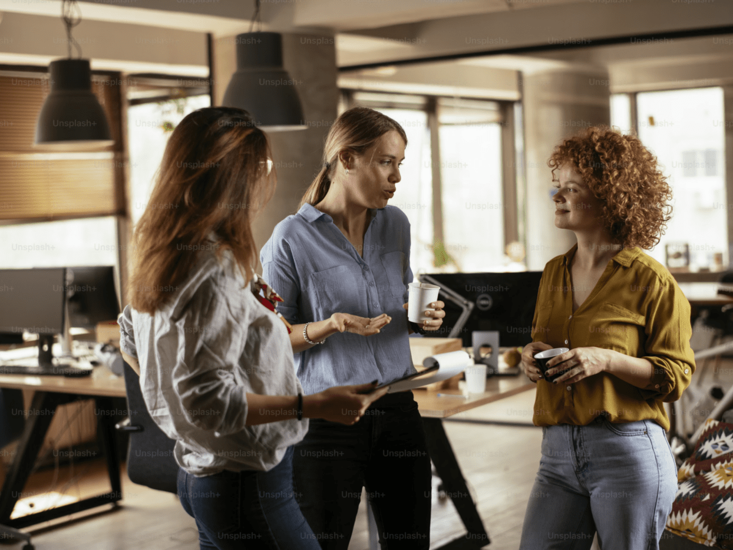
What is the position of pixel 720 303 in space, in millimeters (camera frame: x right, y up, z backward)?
(2237, -178, -5262)

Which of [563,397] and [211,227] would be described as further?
[563,397]

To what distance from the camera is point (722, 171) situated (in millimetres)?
5309

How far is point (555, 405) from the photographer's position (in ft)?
6.12

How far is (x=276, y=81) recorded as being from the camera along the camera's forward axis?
403 centimetres

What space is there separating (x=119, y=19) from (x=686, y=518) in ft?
13.6

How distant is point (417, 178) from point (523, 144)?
874 mm

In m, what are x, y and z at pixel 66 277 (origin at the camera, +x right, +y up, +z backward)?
(-1.68, -0.01, -4.67)

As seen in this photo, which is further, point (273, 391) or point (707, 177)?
point (707, 177)

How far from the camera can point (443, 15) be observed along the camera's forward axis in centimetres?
535

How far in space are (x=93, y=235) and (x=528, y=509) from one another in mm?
5084

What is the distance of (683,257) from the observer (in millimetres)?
5476

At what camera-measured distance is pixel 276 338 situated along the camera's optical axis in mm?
1551

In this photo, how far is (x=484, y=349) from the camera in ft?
11.9

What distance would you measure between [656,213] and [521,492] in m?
3.03

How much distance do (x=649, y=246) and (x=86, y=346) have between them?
14.4 feet

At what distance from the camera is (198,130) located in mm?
1530

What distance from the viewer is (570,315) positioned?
1890 mm

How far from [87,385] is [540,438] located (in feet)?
10.3

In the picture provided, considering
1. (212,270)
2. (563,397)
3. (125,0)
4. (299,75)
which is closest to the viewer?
(212,270)

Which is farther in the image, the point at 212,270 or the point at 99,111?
the point at 99,111

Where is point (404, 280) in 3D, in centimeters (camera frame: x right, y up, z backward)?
(11, -2, -231)

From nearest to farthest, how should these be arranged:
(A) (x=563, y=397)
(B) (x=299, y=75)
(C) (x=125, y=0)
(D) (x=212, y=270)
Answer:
(D) (x=212, y=270)
(A) (x=563, y=397)
(C) (x=125, y=0)
(B) (x=299, y=75)
